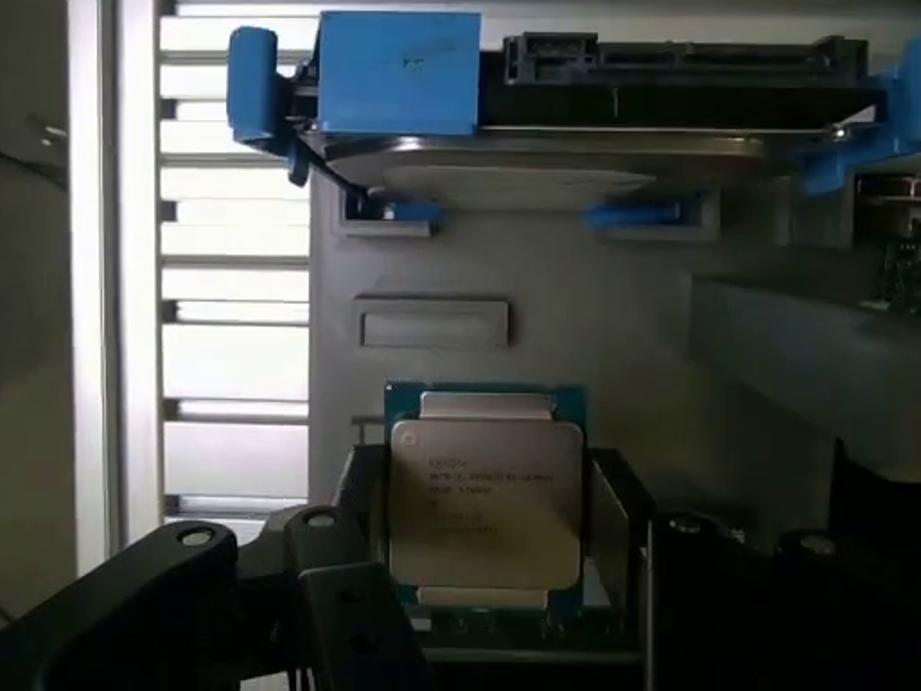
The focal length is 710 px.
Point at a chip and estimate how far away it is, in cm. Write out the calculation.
Position in the image: (483, 503)
Edges: (486, 420), (486, 591)
Span in the image = 591 - 420 = 171 px
Real span ≈ 3.2 cm
Depth = focal length · real span / span in the image = 710 · 3.2 / 171 = 13.3 cm
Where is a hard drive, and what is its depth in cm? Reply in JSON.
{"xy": [571, 135], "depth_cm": 12.0}
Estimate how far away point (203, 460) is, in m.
0.286
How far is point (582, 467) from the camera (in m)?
0.138
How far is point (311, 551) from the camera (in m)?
0.095
